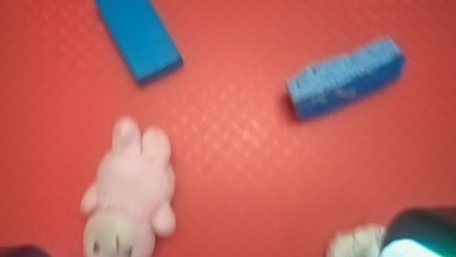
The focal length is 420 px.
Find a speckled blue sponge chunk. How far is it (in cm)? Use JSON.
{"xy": [347, 77], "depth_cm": 22.9}
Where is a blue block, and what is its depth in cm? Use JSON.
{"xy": [137, 29], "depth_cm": 24.1}
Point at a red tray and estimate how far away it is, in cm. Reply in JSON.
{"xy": [0, 69], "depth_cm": 25.0}
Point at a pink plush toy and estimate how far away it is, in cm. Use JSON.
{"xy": [130, 212], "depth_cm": 20.9}
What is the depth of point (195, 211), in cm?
23.8
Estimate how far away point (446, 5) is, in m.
0.267
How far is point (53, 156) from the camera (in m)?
0.241
